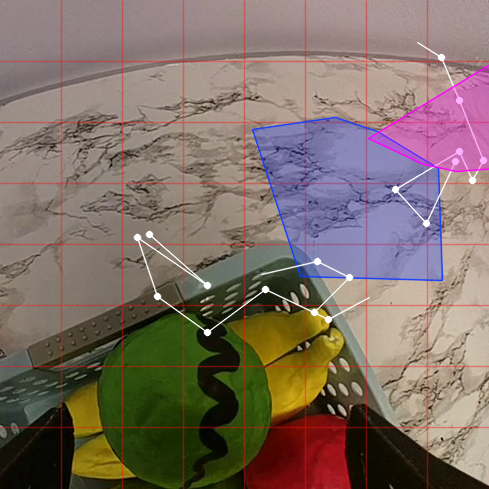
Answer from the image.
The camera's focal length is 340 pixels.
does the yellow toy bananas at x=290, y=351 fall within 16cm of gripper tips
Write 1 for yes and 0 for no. 1
